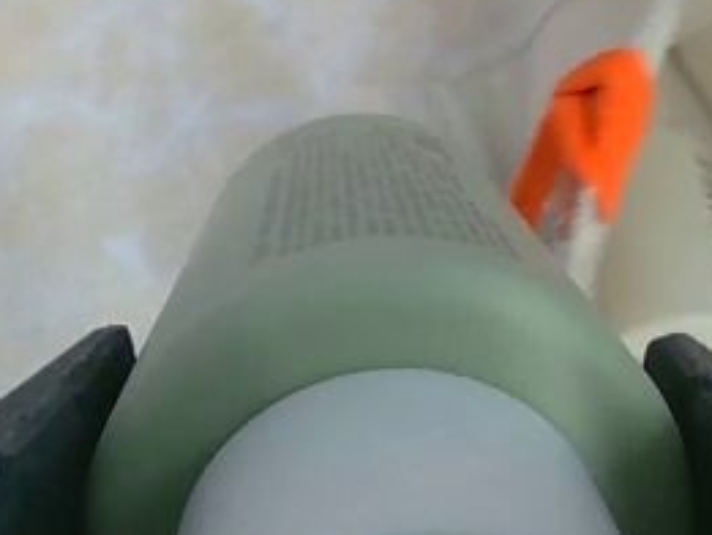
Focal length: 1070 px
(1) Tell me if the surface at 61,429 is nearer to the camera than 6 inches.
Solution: yes
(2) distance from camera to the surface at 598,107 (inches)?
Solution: 10.8
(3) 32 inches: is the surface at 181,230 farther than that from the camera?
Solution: no
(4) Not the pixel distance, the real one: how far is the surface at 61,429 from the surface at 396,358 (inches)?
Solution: 1.5
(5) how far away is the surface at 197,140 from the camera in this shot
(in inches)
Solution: 19.2
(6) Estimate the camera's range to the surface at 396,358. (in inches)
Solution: 4.6
